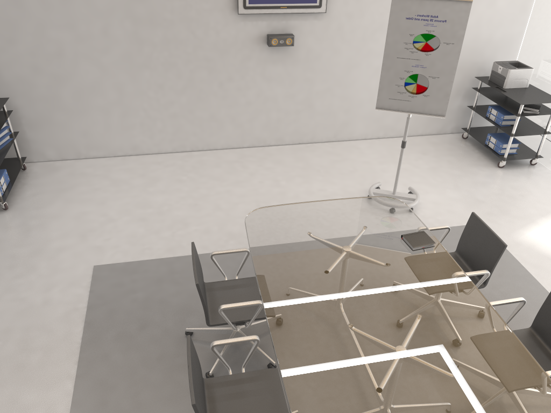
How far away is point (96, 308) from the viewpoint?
149 inches

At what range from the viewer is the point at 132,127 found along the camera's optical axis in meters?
5.76

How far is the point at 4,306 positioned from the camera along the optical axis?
3.77 metres

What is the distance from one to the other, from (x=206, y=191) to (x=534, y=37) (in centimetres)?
451

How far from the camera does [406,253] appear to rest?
10.9ft

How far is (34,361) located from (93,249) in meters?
1.25

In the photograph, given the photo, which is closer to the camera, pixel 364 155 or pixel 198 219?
pixel 198 219

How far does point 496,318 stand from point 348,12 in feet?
13.2

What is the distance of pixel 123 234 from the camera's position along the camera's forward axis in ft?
15.1

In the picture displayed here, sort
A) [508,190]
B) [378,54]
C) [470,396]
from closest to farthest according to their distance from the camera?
[470,396] → [508,190] → [378,54]

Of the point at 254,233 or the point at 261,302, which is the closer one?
the point at 261,302

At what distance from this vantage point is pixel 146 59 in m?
5.37

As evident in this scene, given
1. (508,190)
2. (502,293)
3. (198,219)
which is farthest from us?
(508,190)

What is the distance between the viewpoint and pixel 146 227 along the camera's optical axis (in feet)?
15.4

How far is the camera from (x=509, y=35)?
20.1 feet

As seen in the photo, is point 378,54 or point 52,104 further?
point 378,54

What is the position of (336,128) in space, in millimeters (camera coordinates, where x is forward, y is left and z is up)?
(6342, -805, 1041)

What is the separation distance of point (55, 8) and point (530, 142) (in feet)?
19.2

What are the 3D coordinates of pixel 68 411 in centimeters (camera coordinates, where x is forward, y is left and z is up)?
(303, 131, -130)

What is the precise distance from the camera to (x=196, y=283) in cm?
288

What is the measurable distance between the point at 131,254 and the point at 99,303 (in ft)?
2.08

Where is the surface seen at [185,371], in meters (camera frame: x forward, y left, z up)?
(3.30, 0.62, -1.14)

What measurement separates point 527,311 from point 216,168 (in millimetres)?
3580
